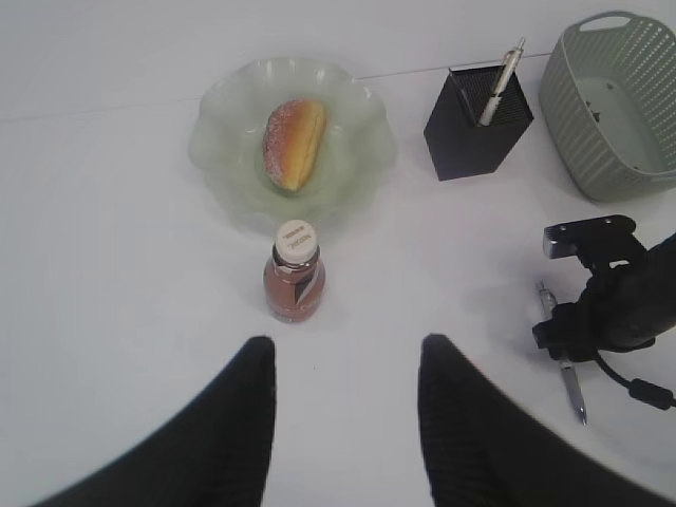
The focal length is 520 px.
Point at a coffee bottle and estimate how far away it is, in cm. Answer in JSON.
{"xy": [295, 269], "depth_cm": 40.9}
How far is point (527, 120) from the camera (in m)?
0.528
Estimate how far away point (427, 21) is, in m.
0.711
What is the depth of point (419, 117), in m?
0.648
